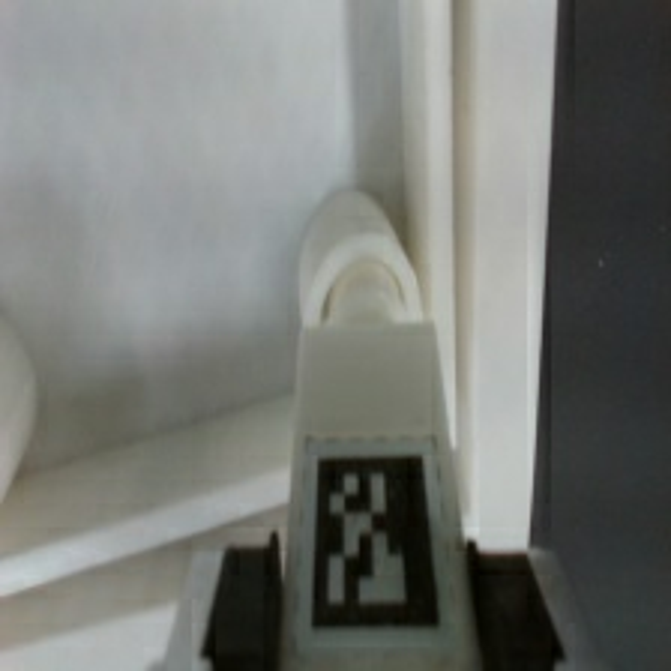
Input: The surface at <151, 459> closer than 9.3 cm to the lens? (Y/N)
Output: N
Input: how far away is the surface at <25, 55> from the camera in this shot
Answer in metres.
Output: 0.129 m
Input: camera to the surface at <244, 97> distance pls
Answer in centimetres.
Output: 13.9 cm
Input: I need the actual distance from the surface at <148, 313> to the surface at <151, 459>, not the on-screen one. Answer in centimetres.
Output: 2.7 cm
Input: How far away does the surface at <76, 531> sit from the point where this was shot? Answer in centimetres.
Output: 14.0 cm
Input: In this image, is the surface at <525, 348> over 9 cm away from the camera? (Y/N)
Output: Y
